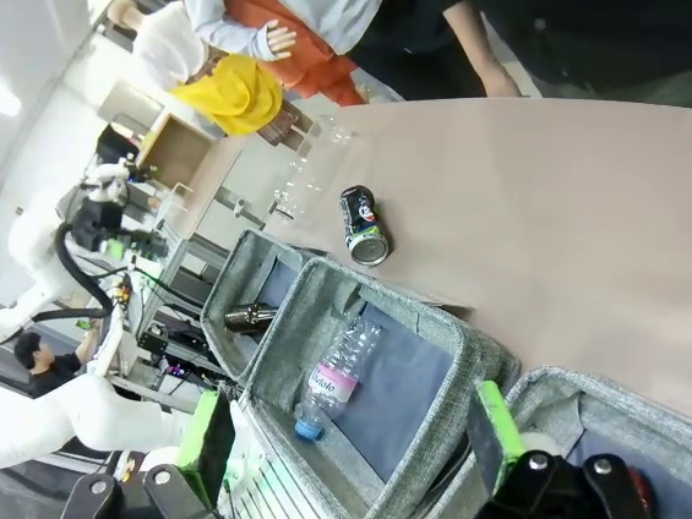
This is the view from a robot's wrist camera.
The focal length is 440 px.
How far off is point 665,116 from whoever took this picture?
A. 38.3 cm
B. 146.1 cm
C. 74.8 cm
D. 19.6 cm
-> A
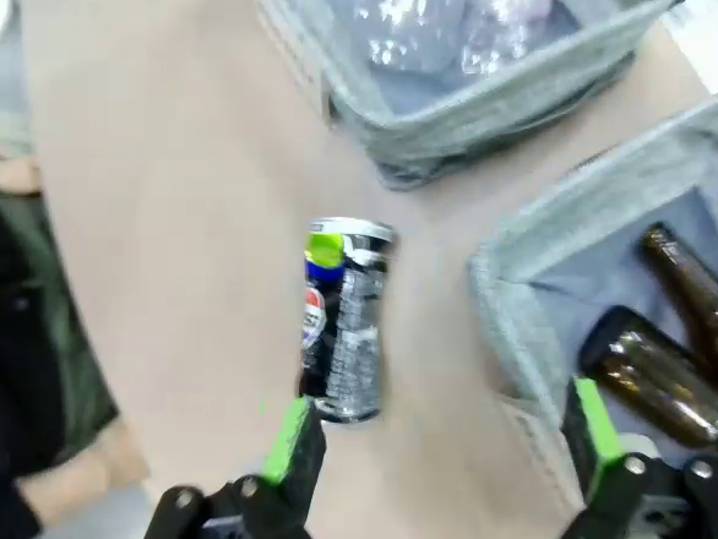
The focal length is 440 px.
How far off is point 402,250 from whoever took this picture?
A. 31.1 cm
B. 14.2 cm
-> A
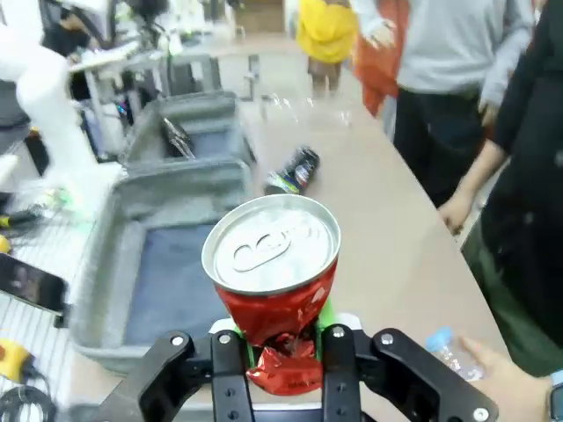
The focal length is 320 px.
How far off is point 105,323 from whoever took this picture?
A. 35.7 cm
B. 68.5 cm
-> A
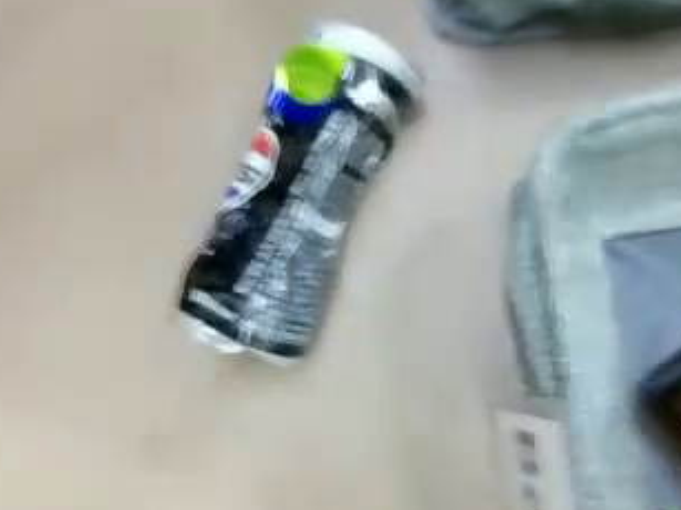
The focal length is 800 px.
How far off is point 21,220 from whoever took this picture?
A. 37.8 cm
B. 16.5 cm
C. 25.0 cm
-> A
